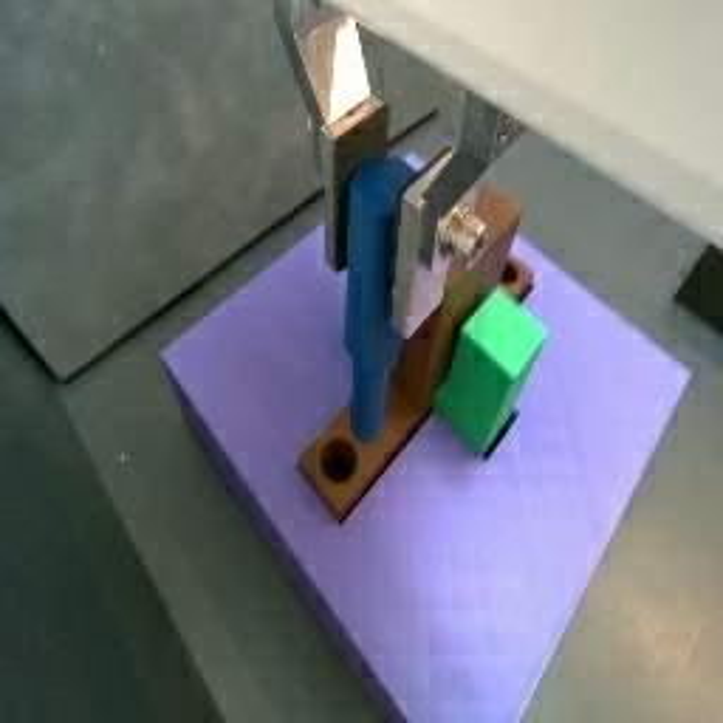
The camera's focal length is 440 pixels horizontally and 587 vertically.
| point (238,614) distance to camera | 24.7 centimeters |
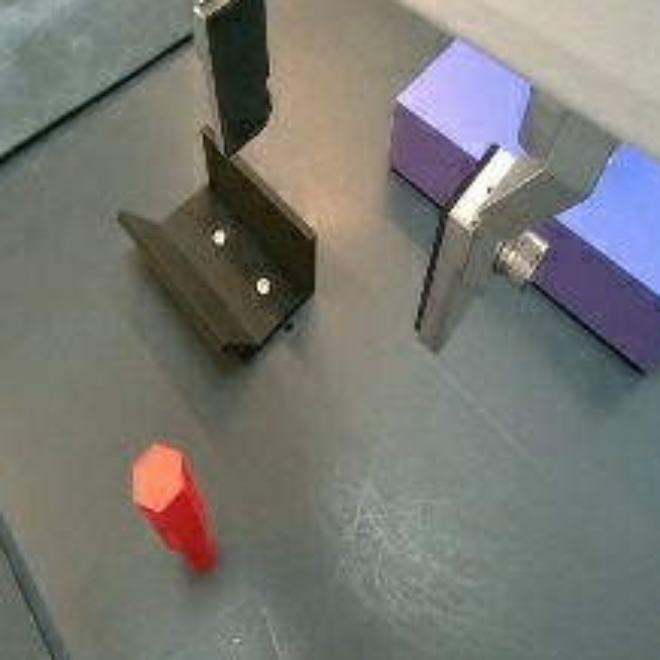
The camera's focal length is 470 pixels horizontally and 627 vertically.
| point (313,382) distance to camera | 33.0 centimeters |
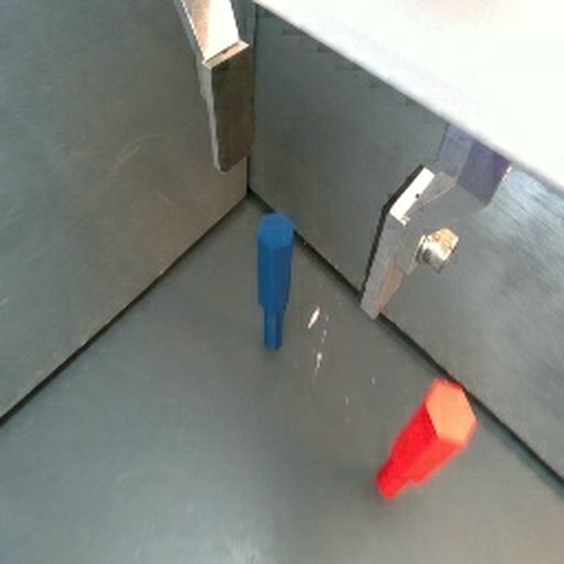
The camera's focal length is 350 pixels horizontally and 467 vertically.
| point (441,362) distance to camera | 26.7 centimeters |
